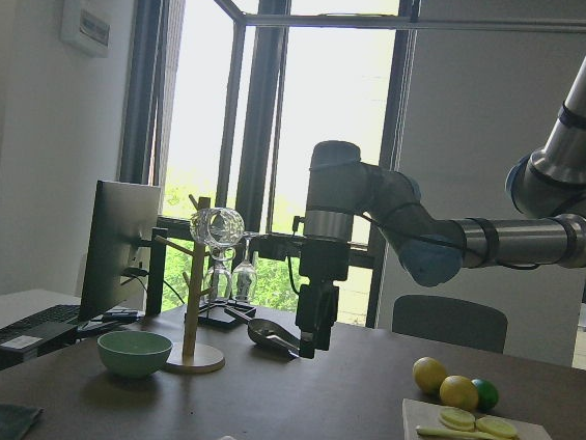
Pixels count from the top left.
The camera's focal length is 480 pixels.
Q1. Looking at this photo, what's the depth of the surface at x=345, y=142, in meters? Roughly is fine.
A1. 0.7 meters.

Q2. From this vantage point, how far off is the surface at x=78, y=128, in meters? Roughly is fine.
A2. 2.7 meters.

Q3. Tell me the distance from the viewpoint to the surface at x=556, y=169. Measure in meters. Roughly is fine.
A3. 0.8 meters.

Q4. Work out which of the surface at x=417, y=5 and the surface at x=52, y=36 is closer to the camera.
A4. The surface at x=417, y=5.

